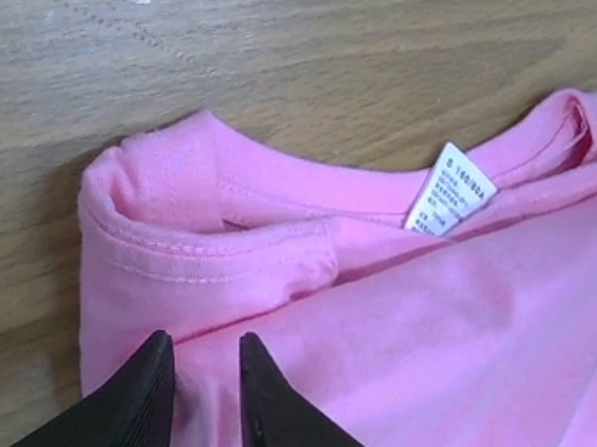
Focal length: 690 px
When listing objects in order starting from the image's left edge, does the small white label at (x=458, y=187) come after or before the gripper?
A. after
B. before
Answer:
A
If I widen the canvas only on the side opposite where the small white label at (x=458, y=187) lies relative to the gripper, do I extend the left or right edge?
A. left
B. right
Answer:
A
